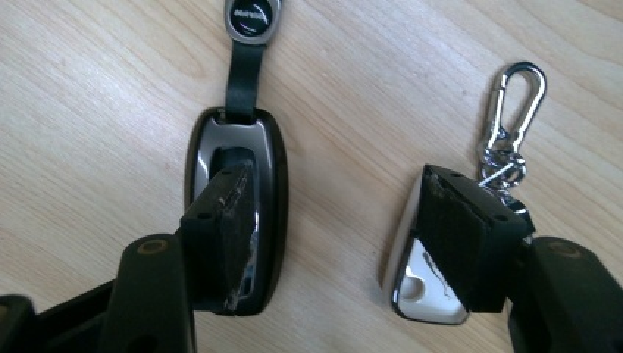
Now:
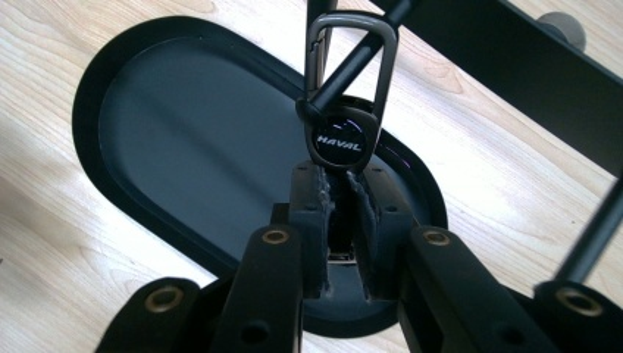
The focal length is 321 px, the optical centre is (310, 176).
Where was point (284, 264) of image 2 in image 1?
on the gripper
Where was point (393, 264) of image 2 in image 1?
on the gripper
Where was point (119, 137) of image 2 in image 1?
out of view
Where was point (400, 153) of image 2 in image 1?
out of view
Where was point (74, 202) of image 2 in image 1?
out of view
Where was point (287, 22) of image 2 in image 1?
out of view
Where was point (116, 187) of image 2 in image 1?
out of view
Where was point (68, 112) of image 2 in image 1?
out of view
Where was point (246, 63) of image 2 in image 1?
out of view
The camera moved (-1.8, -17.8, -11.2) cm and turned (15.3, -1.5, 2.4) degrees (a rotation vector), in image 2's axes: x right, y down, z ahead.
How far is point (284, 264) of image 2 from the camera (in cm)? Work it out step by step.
Same point in image 1: it moves with the camera, so can't triangulate
Depth: about 6.5 cm
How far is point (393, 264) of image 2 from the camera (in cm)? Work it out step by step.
Same point in image 1: it moves with the camera, so can't triangulate
Depth: about 7.9 cm
